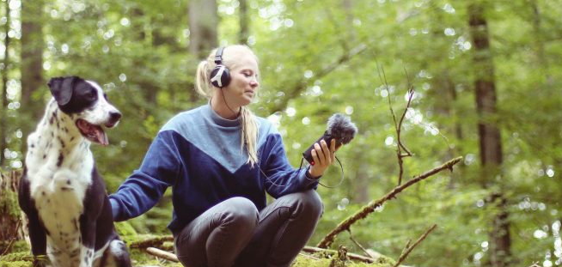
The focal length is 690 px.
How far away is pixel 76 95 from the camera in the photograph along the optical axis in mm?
3634

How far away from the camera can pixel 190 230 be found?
4.30m

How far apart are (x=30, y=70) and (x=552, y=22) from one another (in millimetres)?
8462

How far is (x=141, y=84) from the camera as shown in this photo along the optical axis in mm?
10625

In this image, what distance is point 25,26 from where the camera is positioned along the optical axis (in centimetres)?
1252

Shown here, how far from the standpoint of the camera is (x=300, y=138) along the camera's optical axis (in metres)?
9.38

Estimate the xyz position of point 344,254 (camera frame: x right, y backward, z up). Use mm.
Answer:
(464, -5113, -883)

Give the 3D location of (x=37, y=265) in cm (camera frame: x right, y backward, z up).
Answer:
(-135, -392, -73)

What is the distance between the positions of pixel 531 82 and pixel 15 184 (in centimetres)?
768

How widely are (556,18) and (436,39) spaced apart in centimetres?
297

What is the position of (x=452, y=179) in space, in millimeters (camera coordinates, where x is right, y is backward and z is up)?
(2362, -9527, -635)

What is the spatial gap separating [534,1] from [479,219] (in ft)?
11.1

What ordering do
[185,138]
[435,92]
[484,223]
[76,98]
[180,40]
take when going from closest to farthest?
[76,98], [185,138], [484,223], [435,92], [180,40]

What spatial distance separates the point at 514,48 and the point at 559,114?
1247 millimetres

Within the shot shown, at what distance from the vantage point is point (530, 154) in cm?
1066

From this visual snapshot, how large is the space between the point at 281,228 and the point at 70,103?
1.50 metres

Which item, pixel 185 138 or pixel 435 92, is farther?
pixel 435 92

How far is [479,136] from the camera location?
9.60 meters

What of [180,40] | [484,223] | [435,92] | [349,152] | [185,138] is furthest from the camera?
[180,40]

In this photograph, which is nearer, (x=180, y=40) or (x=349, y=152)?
(x=349, y=152)

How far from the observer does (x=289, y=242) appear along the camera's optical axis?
4324 millimetres

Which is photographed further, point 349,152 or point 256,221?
point 349,152

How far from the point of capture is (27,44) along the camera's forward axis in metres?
11.3
